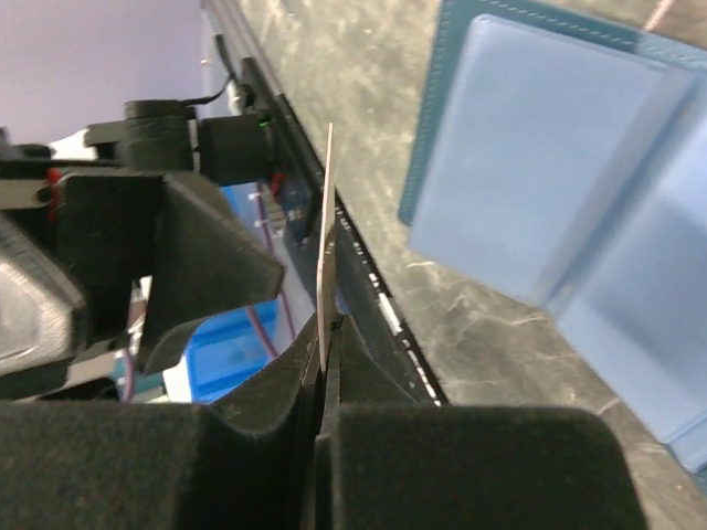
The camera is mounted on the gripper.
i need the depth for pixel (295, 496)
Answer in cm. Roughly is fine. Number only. 6
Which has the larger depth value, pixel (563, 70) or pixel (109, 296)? pixel (109, 296)
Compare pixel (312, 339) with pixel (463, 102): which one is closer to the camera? pixel (312, 339)
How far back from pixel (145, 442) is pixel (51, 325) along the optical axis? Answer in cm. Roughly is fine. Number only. 8
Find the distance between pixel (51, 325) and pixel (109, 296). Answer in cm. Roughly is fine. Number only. 11
